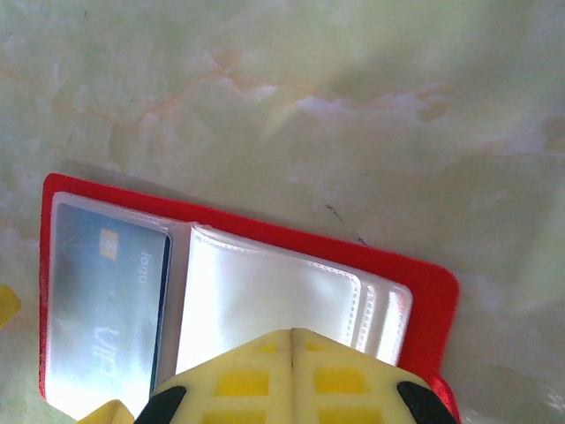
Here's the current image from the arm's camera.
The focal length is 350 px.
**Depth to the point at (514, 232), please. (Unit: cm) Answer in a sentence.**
The camera's distance to the point at (514, 232) comes out to 8.5 centimetres.

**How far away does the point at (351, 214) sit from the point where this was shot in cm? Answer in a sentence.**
From the lens, the point at (351, 214) is about 10.2 centimetres away.

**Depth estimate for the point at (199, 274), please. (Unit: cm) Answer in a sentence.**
By my estimate, the point at (199, 274) is 11.8 centimetres from the camera.

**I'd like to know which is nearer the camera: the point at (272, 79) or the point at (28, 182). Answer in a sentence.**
Between the point at (272, 79) and the point at (28, 182), the one closer to the camera is the point at (272, 79).

